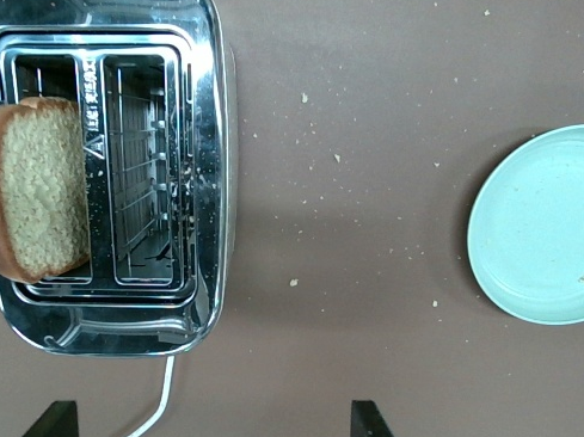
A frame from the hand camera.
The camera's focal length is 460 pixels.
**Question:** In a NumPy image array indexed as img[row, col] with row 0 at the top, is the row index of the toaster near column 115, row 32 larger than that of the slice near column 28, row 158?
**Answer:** no

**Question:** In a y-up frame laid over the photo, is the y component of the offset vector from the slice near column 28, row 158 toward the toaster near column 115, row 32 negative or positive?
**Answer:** positive

